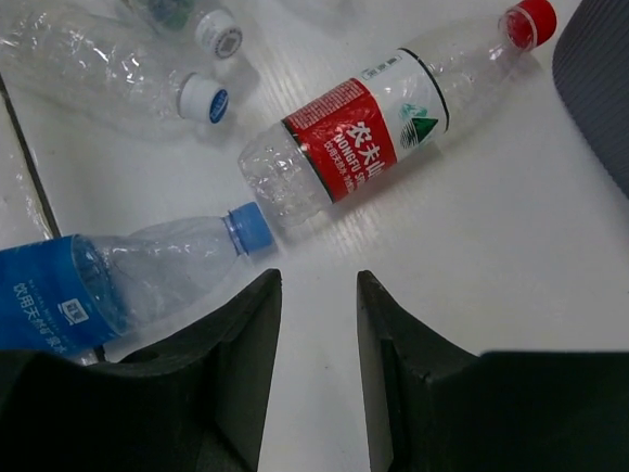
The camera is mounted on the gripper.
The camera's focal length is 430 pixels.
Q1. Point (x=81, y=215) further away than point (x=169, y=402)? Reply YES or NO.
A1. YES

Q2. Who's farther from the camera here, point (x=27, y=151) or point (x=582, y=89)?
A2. point (x=27, y=151)

Q3. What's the depth to point (x=457, y=7)?
A3. 31.8 cm

Q4. Depth estimate for point (x=568, y=347), please.
A4. 27.2 cm

Q5. Point (x=526, y=73) — depth?
A5. 30.4 cm

